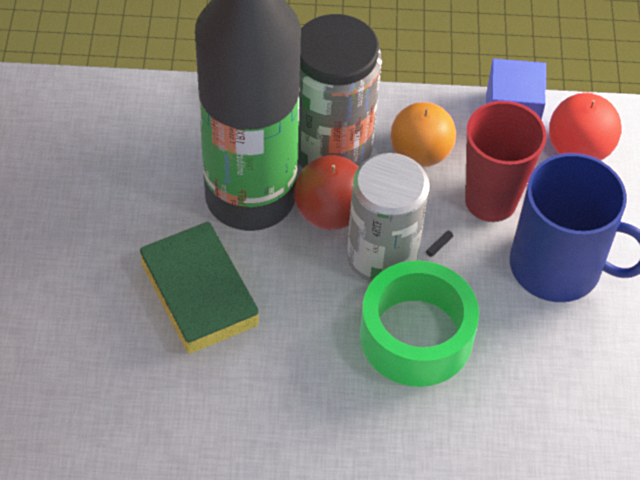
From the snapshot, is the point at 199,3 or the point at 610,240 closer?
the point at 610,240

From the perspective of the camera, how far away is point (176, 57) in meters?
2.68

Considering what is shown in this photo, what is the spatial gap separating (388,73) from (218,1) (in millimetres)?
1542

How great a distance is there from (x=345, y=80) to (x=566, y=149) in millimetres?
245

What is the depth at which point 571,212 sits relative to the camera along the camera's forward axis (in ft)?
4.41

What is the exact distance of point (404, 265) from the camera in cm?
128.3

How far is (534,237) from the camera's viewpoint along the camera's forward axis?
4.147 ft

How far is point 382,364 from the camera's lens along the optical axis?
49.61 inches

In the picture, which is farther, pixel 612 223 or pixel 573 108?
pixel 573 108

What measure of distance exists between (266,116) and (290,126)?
0.143 ft

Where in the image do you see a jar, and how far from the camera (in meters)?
[337,89], 1.281 meters

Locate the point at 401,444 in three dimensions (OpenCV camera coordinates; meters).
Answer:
(0.070, 0.177, 1.238)

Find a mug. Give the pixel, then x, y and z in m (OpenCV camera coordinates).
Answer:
(574, 206), at (0.237, -0.031, 1.335)

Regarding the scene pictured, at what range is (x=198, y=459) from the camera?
1.22 m

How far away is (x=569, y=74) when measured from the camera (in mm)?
2687

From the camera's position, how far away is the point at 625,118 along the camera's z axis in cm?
144.6

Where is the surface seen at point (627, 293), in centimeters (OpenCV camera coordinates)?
(28.5, 5.0, 133.0)

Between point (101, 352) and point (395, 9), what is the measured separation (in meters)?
1.62

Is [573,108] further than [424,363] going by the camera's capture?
Yes
